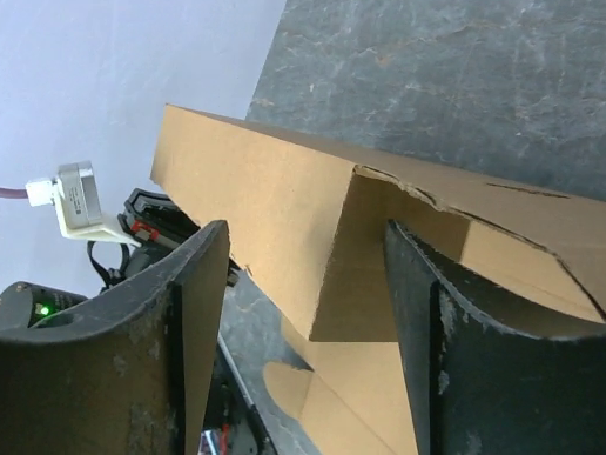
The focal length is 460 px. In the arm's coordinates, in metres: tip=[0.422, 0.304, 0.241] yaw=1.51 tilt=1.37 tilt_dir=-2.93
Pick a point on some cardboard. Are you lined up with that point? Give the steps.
Cardboard: pixel (307, 202)
Where the gripper would land if lowered vertically: (317, 231)
Gap right in the picture: about -0.006 m
Gap up in the picture: about 0.012 m
Picture right, in the arm's axes = (cos(yaw), sin(yaw)) = (cos(1.51), sin(1.51)) = (0.061, 0.998)
Picture up, in the arm's axes = (-sin(yaw), cos(yaw)) = (-0.998, 0.061)
Move = gap right * picture right + gap up * picture up = -0.006 * (0.061, 0.998) + 0.012 * (-0.998, 0.061) = (-0.012, -0.005) m
Goal = tip + move = (0.422, 0.304) + (-0.012, -0.005) = (0.410, 0.299) m
Distance to move = sqrt((-0.012)^2 + (-0.005)^2) = 0.013 m
Lined up (within 0.02 m)? 0.013 < 0.02, so yes
